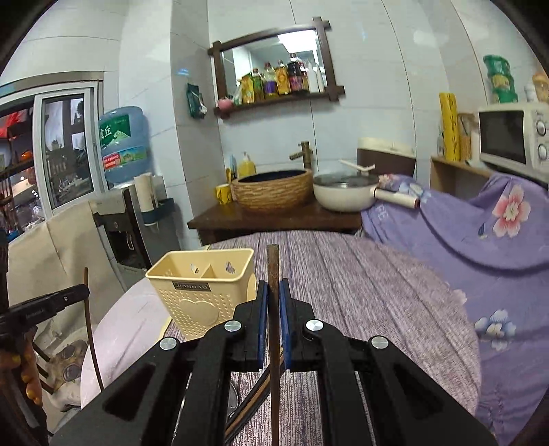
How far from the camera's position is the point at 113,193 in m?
0.772

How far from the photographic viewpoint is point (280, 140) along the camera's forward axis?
1148 mm

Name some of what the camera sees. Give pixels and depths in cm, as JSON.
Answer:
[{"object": "purple wood-grain cloth", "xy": [377, 292], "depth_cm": 36.6}]

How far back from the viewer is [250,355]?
2.46 inches

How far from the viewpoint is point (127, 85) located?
81.2cm

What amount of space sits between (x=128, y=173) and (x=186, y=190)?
324 millimetres

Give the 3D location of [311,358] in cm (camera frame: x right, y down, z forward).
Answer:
(1.3, 4.3, 6.2)

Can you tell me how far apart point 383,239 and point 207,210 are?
0.888 m

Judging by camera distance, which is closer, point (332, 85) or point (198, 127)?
point (332, 85)

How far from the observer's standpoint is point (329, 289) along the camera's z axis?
1.322ft

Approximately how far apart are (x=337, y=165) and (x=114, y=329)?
3.990ft

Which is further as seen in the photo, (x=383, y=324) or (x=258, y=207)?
(x=258, y=207)

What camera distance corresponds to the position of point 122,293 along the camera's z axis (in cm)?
101.7

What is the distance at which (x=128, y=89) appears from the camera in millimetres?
824

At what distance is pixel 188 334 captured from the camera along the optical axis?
28.7cm

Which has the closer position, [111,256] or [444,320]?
[444,320]

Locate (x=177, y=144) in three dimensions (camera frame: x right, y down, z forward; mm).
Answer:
(-472, -424, 893)

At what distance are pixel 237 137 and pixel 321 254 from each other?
3.248 feet
